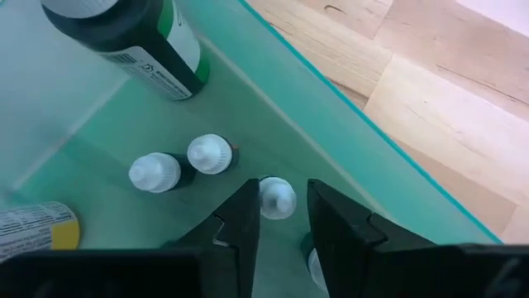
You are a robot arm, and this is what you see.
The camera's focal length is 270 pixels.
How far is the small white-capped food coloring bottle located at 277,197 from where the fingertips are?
16 millimetres
